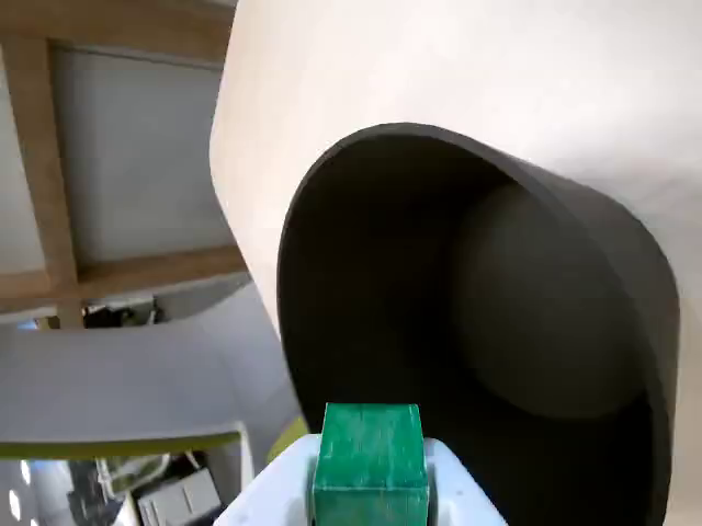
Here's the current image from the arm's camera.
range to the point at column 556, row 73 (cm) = 12.3
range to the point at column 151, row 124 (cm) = 56.4
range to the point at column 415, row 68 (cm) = 16.1
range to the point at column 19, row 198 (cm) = 55.4
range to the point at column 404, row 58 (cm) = 16.4
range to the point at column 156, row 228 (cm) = 70.5
